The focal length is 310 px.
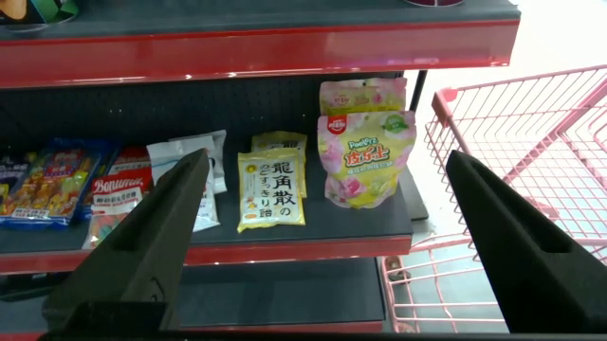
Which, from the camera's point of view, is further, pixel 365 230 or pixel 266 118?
pixel 266 118

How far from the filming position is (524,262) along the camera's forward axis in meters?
0.081

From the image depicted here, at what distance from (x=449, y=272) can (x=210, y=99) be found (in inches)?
39.59

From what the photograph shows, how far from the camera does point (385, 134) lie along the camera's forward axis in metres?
0.539

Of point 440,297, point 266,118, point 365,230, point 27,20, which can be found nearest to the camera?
point 27,20

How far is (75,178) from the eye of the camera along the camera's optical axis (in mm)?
674

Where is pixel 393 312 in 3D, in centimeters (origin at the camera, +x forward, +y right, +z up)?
(92.7, 28.7, -42.9)

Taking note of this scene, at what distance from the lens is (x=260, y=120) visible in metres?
0.751

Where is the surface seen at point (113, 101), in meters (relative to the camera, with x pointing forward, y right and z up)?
(0.703, -0.421, 0.157)

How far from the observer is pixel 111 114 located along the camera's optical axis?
725 mm

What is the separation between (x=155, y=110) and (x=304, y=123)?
353 millimetres

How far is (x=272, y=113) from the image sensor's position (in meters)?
0.737

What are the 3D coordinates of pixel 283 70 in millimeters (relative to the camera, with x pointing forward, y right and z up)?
(279, -14, 90)

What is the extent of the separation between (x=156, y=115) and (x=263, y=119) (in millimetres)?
250

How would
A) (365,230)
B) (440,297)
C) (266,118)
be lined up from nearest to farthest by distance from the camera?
1. (365,230)
2. (266,118)
3. (440,297)

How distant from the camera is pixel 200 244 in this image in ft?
1.958

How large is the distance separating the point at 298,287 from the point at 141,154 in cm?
59.0

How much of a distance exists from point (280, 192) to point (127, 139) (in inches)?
16.80

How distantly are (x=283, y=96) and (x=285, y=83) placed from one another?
0.030 meters

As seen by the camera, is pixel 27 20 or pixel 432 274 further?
pixel 432 274

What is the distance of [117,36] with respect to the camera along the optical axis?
271 mm

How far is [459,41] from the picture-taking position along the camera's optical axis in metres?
0.278
